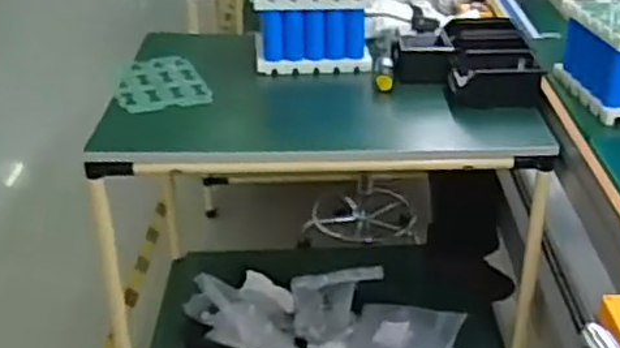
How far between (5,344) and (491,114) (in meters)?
1.702

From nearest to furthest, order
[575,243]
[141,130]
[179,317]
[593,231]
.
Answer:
[593,231], [141,130], [575,243], [179,317]

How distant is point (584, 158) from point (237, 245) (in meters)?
1.800

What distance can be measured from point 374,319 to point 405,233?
2.445 ft

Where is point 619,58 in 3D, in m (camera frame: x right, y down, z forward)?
(0.573, -0.217, 1.391)

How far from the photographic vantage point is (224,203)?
2.968m

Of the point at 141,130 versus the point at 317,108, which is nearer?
the point at 141,130

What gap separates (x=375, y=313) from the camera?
199.7 centimetres

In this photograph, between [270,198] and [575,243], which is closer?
[575,243]

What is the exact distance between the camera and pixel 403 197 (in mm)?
2754

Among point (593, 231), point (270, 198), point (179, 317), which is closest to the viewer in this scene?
point (593, 231)

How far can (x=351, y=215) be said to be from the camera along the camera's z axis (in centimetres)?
275.8

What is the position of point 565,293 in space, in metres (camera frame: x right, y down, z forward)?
(0.584, 0.275, 1.734)

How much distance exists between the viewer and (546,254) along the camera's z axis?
1831 mm

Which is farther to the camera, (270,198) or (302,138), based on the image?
(270,198)

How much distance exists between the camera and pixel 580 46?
1.528 m

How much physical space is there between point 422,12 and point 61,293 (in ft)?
4.733

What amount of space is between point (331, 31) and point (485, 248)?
0.834 metres

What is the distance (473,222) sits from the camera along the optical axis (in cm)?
226.9

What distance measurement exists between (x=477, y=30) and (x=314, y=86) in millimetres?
410

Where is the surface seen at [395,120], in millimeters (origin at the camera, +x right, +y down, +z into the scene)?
(196, -122, 1788)

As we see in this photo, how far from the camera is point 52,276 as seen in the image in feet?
8.684

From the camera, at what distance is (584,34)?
150.7 centimetres
